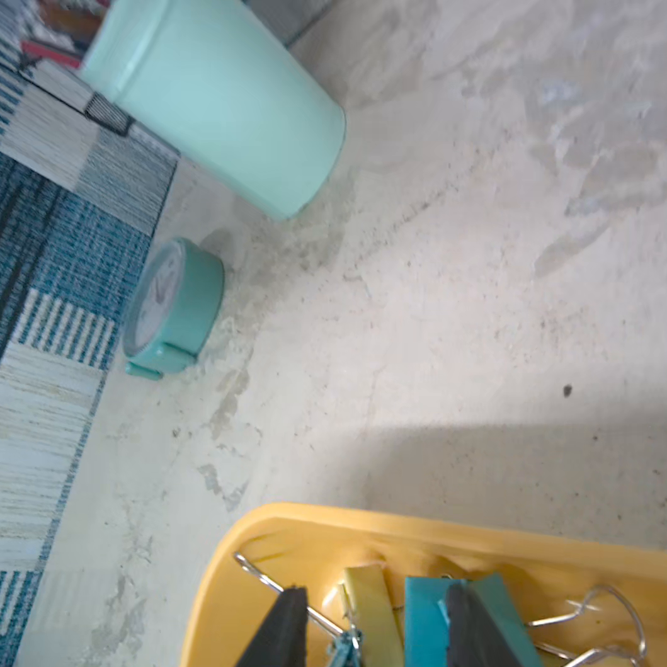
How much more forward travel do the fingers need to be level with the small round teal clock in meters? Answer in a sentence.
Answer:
The small round teal clock lies ahead of the gripper tips, along the gripper axis, by 0.294 meters.
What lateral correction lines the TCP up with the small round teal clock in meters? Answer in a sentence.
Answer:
Seen from the wrist camera, the small round teal clock is offset from the fingertips by 0.185 meters to the left.
